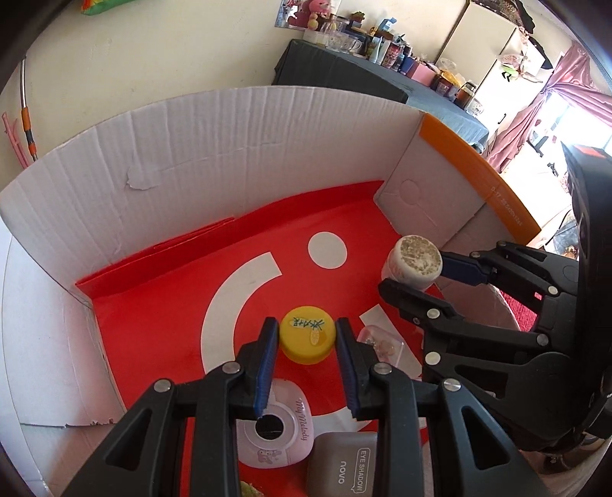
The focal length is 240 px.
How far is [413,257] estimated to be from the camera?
13.4 cm

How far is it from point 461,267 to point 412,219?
0.082 meters

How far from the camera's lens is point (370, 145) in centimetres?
15.6

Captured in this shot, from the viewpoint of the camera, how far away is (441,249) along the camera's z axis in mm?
186

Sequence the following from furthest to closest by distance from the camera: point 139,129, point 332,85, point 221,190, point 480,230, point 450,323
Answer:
point 332,85
point 480,230
point 221,190
point 450,323
point 139,129

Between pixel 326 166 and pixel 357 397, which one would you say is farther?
pixel 326 166

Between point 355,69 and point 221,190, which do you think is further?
point 355,69

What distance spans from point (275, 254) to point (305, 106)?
0.103 m

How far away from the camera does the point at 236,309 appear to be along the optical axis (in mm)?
144

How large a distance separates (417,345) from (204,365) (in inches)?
6.00

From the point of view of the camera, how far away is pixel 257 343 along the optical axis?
9.4 centimetres

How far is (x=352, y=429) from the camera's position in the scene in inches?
4.77

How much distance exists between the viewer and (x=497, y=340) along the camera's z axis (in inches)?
2.91

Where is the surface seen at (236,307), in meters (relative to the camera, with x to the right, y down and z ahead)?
(-0.045, 0.027, 0.144)

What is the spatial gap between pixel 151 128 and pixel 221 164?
45 mm

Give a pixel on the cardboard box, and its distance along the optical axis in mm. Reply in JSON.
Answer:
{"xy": [191, 153], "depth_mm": 94}

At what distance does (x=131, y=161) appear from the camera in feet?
0.246

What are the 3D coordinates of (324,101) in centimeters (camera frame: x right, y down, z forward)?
(1.0, -9.2, 10.9)
